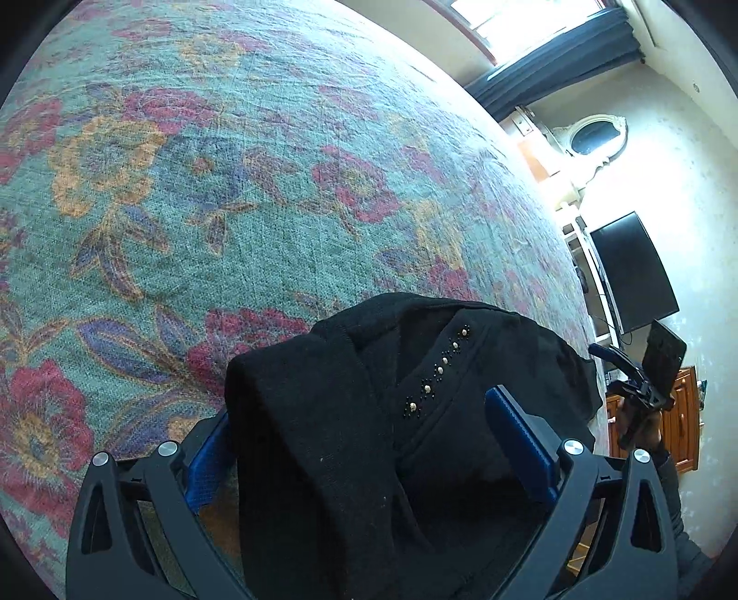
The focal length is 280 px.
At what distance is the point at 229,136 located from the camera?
13.5 cm

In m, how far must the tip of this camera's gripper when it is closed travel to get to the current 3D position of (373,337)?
0.021

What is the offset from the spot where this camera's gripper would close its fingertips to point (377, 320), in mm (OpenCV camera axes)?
(3, -29, 7)

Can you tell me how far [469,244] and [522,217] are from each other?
0.369 meters

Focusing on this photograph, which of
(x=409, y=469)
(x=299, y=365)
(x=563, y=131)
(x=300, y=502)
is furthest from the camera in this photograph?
(x=563, y=131)

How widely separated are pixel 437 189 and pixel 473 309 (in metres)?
0.152

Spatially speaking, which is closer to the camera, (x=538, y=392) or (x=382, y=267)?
(x=382, y=267)

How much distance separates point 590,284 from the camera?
165.3 centimetres

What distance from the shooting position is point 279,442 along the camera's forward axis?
76 mm

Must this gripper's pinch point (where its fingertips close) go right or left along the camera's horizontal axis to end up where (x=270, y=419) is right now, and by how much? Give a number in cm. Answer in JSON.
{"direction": "left", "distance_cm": 3.0}

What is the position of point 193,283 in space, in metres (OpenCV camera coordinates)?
(-0.075, -0.010, 0.102)

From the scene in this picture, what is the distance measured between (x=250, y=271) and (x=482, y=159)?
558 millimetres

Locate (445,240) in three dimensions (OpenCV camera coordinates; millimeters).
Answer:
(70, -62, 249)

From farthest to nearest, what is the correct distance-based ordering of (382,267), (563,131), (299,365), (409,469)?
(563,131), (382,267), (409,469), (299,365)

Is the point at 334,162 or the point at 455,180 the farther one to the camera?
the point at 455,180

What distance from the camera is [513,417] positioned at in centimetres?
8.4

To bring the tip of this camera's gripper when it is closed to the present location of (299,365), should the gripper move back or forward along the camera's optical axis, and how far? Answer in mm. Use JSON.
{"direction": "back", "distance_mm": 36}

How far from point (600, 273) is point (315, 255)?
2259mm

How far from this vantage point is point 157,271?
0.092 meters

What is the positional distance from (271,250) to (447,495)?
0.559 feet

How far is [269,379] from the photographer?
0.275 ft

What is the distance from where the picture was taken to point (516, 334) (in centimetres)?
24.0

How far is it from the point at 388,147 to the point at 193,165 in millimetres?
198

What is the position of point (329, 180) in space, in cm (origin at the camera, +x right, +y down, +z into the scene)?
(-2.8, -8.8, 17.9)

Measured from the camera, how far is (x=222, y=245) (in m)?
0.116

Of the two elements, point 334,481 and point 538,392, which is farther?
point 538,392

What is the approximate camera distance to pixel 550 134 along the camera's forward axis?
205.1 centimetres
